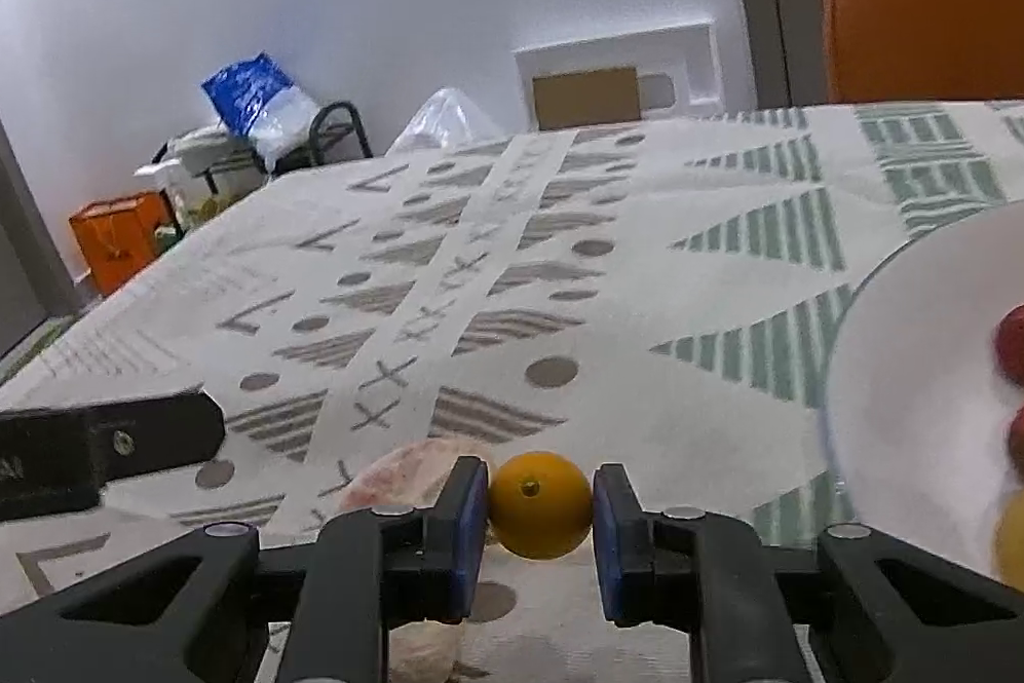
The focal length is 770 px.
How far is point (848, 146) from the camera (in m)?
0.377
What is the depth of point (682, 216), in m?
0.356
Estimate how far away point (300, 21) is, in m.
1.833
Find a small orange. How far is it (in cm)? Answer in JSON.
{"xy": [540, 504], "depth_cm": 12.6}
